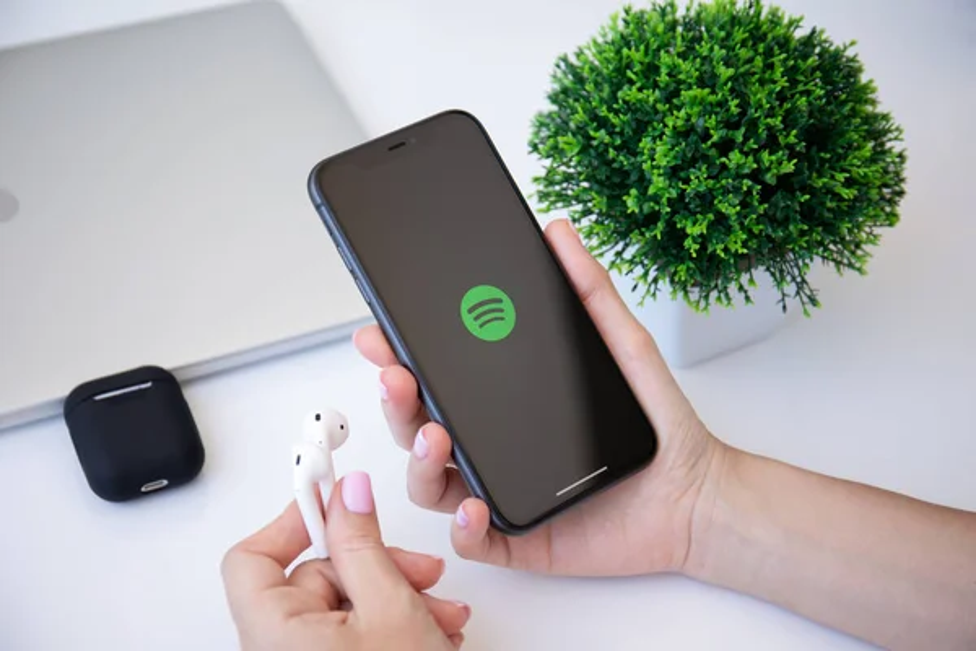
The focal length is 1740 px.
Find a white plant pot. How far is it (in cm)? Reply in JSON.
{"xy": [708, 327], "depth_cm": 70.8}
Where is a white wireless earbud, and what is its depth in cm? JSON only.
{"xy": [318, 471], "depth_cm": 58.4}
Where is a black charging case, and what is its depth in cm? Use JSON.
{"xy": [134, 433], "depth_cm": 66.5}
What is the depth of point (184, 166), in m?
0.77
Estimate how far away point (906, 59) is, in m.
0.86
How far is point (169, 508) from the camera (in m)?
0.67
